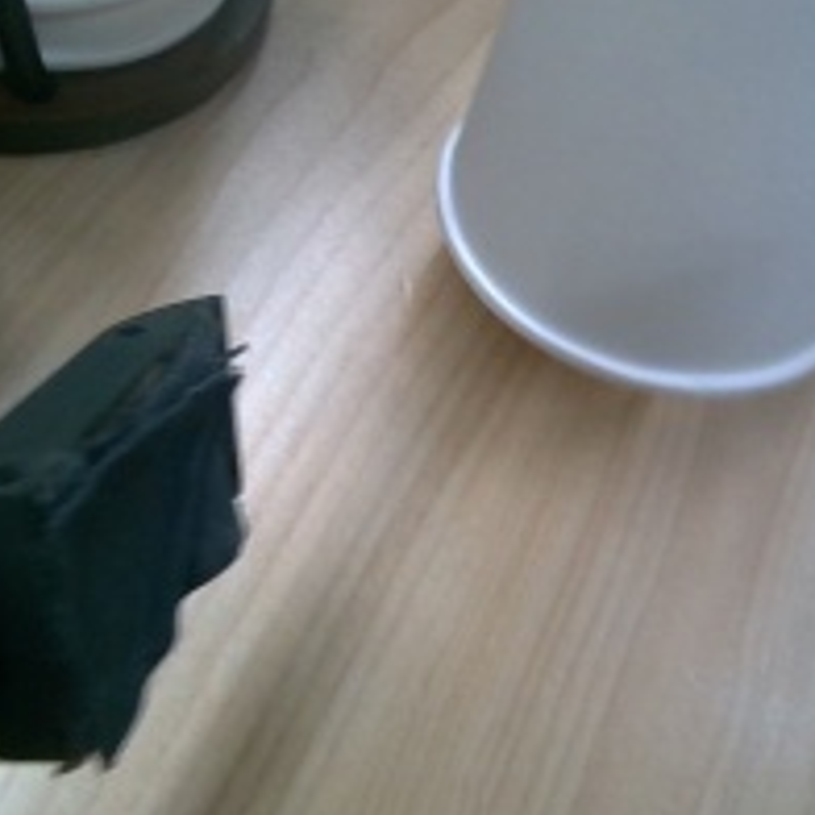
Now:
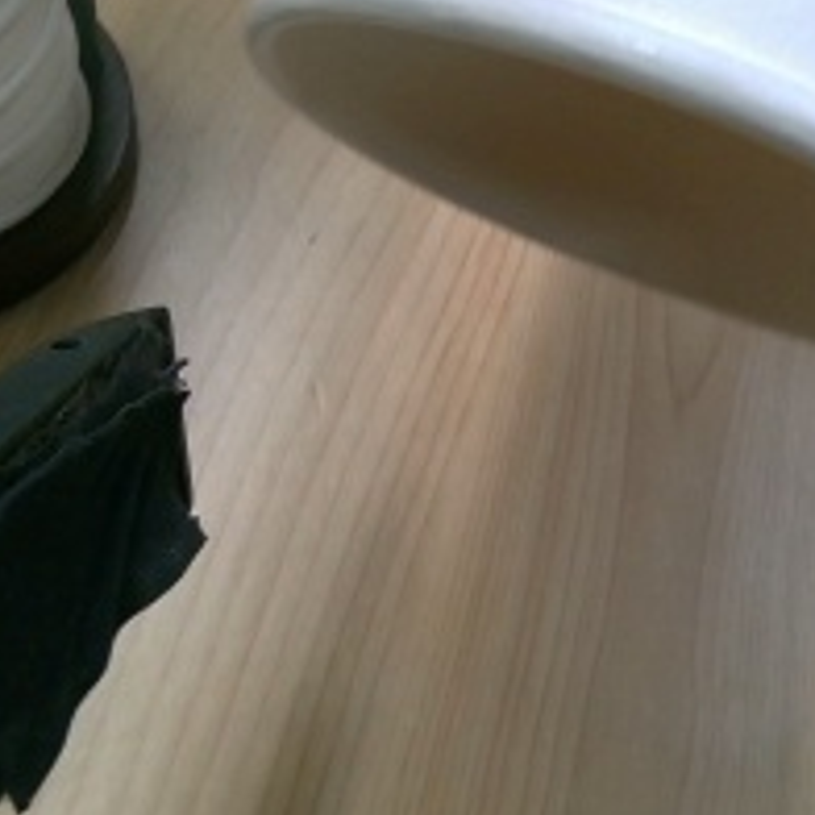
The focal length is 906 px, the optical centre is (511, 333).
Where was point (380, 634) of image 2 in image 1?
[428, 538]
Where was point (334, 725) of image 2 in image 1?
[366, 618]
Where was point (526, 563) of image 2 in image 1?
[586, 502]
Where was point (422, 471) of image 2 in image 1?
[496, 389]
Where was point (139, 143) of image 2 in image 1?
[271, 17]
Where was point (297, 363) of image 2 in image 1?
[389, 258]
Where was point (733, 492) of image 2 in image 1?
[806, 481]
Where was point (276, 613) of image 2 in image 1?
[327, 494]
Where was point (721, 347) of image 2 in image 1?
hidden
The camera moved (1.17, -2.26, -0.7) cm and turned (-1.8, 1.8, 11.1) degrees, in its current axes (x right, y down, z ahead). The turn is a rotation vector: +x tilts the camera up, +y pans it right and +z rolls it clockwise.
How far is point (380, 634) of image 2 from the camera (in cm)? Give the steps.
Same point in image 1: (428, 538)
Lens distortion: small
With the camera's turn undone = (428, 538) rotated by (1.8, -1.8, -11.1) degrees = (438, 524)
Shift in y = 524 - 634 = -110 px
Pixels from centre = 524 - 333 = 191 px
Depth = (focal length × move down - pixels from centre × move ahead) / shift = (906 × (-2.26) - 191 × (-0.7)) / (-110) = (-2047.56 - (-133.7)) / (-110) = -1913.86 / (-110) = 17.4 cm
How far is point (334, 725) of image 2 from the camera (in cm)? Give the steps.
Same point in image 1: (366, 618)
Lens distortion: small
With the camera's turn undone = (366, 618) rotated by (1.8, -1.8, -11.1) degrees = (393, 613)
Shift in y = 613 - 725 = -112 px
Pixels from centre = 613 - 333 = 280 px
Depth = (focal length × move down - pixels from centre × move ahead) / shift = (906 × (-2.26) - 280 × (-0.7)) / (-112) = (-2047.56 - (-196)) / (-112) = -1851.56 / (-112) = 16.5 cm
